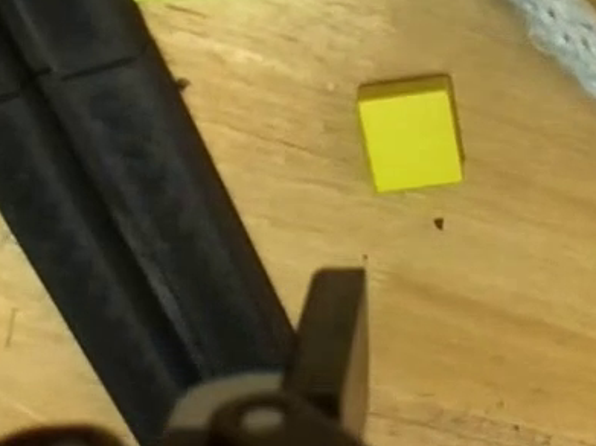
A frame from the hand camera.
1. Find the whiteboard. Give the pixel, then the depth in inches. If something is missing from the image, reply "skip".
skip
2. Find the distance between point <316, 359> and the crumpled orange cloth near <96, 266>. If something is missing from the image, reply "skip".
skip
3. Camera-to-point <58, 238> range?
Approximately 14.2 inches.
